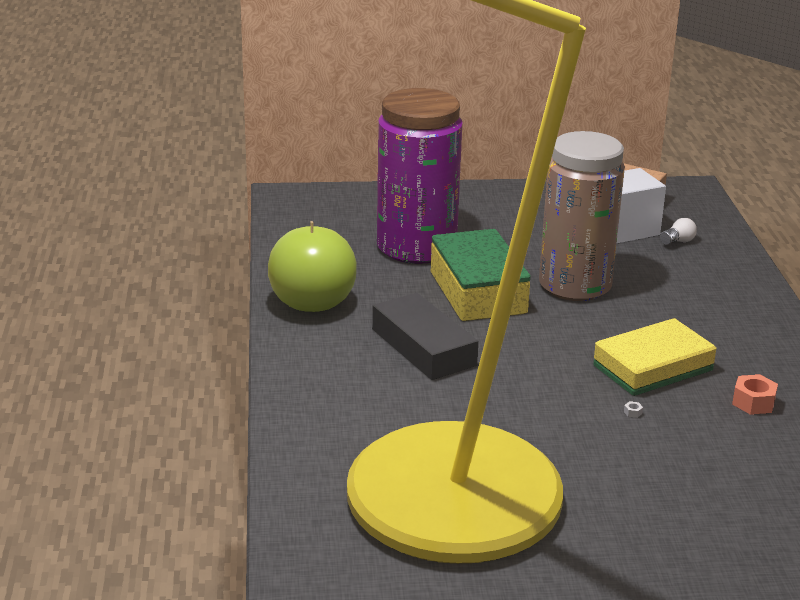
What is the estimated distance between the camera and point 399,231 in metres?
1.333

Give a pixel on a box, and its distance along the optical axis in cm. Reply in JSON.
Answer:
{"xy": [425, 336], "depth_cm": 118.2}

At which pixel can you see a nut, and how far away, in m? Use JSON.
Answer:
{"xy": [633, 409], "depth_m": 1.126}

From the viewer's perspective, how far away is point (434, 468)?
103.2cm

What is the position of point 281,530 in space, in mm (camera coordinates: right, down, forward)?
(-84, 163, 994)

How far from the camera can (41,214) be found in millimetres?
3264

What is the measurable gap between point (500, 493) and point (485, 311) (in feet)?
0.918

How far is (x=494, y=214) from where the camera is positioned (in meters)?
1.451

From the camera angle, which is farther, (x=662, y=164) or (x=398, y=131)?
(x=662, y=164)

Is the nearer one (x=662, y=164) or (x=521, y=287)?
(x=521, y=287)

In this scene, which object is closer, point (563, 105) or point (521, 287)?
point (563, 105)

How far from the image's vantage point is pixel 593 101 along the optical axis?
69.24 inches

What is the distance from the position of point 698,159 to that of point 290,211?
2.369 metres

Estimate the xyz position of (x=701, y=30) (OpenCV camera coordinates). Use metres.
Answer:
(0.951, -0.850, 4.425)

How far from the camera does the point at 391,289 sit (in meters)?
1.306

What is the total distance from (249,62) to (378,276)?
48.1 cm

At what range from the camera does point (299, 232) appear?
1.244 meters

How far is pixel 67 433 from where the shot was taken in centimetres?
249.7

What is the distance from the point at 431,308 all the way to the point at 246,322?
1663 millimetres
